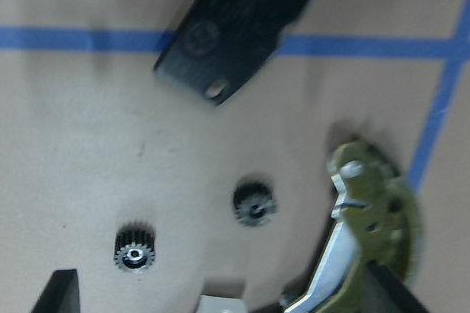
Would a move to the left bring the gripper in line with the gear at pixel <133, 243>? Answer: yes
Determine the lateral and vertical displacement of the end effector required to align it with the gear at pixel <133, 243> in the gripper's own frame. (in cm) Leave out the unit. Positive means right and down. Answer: -3.8, 2.0
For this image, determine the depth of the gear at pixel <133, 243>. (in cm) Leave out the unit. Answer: 24.0
